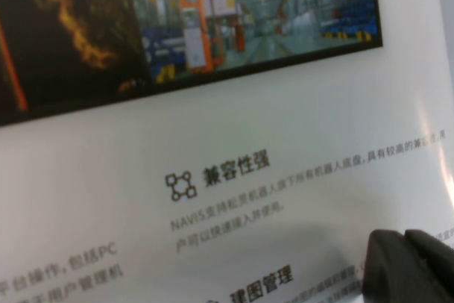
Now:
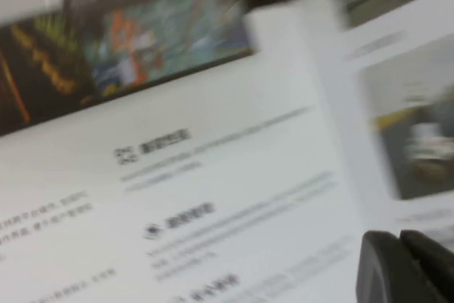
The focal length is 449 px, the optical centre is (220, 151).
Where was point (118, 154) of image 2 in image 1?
[170, 184]
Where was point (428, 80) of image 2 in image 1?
out of view
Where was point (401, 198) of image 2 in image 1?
out of view
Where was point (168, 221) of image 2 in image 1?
[233, 295]
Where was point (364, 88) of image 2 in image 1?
out of view
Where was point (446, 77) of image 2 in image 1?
out of view
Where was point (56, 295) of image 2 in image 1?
out of view
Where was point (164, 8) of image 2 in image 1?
out of view
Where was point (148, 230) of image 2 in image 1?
out of view
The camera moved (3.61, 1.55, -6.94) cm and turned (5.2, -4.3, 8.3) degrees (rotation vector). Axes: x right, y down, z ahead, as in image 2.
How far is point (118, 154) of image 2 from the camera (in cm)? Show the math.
In image 1: (170, 184)
Lens distortion: small
Corrected for the turn = (170, 184) rotated by (-5.2, 4.3, -8.3) degrees = (212, 229)
Parallax in x = 212 - 118 = 94 px
Pixels from centre = 212 - 220 = -8 px
Depth = (focal length * move right - pixels from centre * move ahead) / parallax = (449 * 3.61 - (-8) * (-6.94)) / 94 = (1620.89 - 55.52) / 94 = 1565.37 / 94 = 16.7 cm
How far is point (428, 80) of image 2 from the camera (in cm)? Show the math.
In image 1: out of view, so can't triangulate
Estimated depth ≈ 20.9 cm
